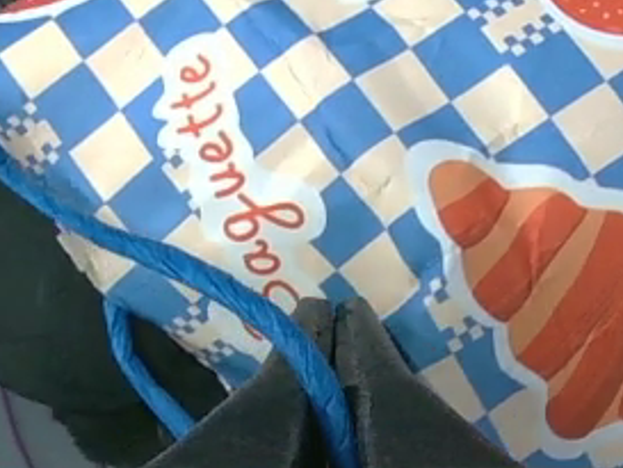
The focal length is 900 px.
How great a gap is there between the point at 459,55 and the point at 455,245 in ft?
0.124

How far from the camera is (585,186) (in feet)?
0.550

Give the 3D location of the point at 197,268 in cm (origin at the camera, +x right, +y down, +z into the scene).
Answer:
(-1.9, 0.6, 15.2)

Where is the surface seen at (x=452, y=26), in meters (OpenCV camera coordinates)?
(0.028, -0.041, 0.175)

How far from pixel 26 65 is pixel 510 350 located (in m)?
0.106

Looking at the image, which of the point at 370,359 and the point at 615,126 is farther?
the point at 615,126

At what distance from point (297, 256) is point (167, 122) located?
1.40 inches

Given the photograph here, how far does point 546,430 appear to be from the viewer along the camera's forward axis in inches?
6.57

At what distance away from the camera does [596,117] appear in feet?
0.554

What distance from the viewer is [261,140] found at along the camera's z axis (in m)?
0.167

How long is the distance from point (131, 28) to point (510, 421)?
10.5 centimetres

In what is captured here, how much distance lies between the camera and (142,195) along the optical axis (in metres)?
0.165

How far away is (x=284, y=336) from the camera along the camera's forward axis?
0.121 metres

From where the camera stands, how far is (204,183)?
166mm

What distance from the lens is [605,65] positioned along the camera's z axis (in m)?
0.171

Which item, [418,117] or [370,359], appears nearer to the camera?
[370,359]

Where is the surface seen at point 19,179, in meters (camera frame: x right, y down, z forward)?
(-0.051, -0.010, 0.159)

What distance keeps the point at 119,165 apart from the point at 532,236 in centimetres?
7.8

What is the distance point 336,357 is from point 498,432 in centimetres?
6.2

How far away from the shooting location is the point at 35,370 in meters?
0.165
